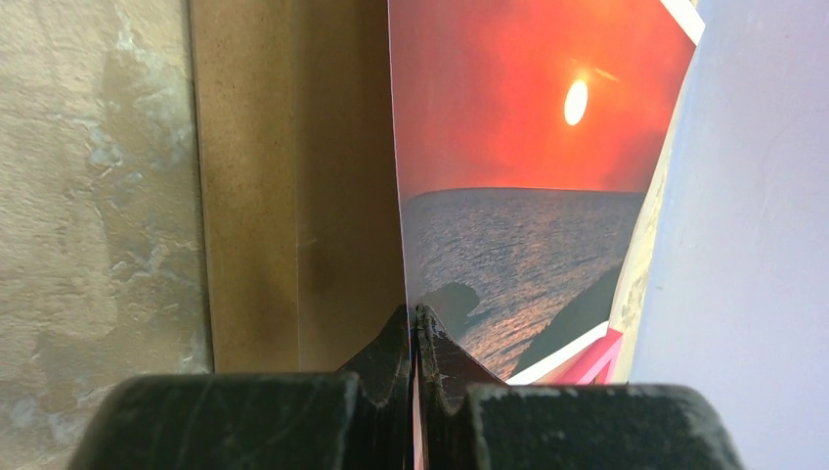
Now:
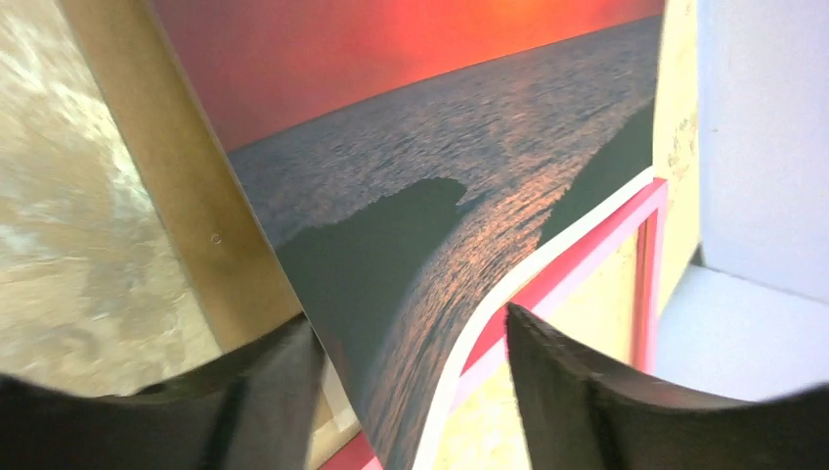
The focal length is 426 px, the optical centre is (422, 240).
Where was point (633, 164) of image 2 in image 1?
[598, 314]
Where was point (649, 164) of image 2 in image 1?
[608, 317]
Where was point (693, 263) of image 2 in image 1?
hidden
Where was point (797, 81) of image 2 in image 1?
[731, 270]
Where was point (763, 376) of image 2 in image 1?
out of view
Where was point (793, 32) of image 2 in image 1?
[733, 232]
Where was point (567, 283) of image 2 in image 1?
hidden
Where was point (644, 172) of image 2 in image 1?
[603, 324]
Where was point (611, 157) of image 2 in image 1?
[584, 309]
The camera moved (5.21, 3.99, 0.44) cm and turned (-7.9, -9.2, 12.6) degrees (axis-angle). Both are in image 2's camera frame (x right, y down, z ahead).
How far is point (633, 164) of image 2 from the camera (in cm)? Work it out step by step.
In image 1: (598, 314)
Lens distortion: small
With the camera's turn undone = (598, 314) rotated by (7.9, 9.2, -12.6) degrees = (689, 208)
Disparity in x = 689 - 633 = 56 px
Pixels from centre = 689 - 422 = 267 px
Depth = (focal length · move right - pixels from centre · move ahead) / disparity = (426 · 5.21 - 267 · 0.44) / 56 = (2219.46 - 117.48) / 56 = 2101.98 / 56 = 37.5 cm
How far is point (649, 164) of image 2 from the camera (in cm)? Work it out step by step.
In image 1: (608, 317)
Lens distortion: small
With the camera's turn undone = (608, 317) rotated by (7.9, 9.2, -12.6) degrees = (701, 208)
Disparity in x = 701 - 649 = 52 px
Pixels from centre = 701 - 422 = 279 px
Depth = (focal length · move right - pixels from centre · move ahead) / disparity = (426 · 5.21 - 279 · 0.44) / 52 = (2219.46 - 122.76) / 52 = 2096.7 / 52 = 40.3 cm
